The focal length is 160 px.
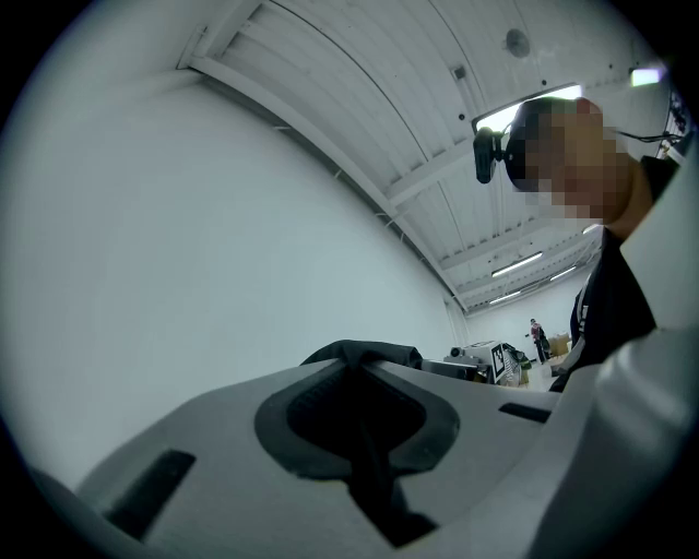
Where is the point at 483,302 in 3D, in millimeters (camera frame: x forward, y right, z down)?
(4952, 4754, 844)

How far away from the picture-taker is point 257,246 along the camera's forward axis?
537 mm

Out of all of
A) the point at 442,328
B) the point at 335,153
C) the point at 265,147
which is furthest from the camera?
the point at 442,328

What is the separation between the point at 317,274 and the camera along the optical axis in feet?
2.361

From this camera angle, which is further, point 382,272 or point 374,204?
point 374,204

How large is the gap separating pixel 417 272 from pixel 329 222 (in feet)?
5.238

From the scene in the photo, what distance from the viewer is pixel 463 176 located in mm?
1402

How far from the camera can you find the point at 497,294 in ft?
14.976

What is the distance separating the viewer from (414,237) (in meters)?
1.944

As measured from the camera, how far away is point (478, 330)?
475.1cm

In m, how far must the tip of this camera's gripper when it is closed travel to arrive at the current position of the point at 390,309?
1.072

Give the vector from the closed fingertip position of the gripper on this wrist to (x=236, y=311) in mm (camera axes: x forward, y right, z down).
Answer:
(298, -328, 38)

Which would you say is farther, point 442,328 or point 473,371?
point 442,328

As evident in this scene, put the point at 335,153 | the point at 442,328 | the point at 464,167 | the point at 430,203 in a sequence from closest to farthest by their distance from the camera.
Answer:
the point at 335,153 < the point at 464,167 < the point at 430,203 < the point at 442,328

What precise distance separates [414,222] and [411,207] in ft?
0.834

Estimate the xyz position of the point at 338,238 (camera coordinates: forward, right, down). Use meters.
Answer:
(0.967, -0.073, -0.245)

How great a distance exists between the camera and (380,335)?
91.7 centimetres

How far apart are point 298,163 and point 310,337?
1080 mm

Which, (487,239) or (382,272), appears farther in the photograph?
(487,239)

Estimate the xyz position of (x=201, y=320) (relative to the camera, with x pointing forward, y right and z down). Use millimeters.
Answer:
(326, -373, 103)

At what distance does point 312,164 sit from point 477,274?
4232mm

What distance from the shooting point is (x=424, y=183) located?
1.300 m

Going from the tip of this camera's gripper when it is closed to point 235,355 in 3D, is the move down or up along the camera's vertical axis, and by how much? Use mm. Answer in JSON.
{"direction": "down", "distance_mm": 145}

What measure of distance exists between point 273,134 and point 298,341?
1.273 meters

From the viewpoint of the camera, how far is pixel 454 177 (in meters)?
1.426

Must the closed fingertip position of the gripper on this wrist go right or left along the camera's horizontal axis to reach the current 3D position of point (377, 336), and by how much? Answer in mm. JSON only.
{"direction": "right", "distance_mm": 143}

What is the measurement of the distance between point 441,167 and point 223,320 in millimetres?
1765
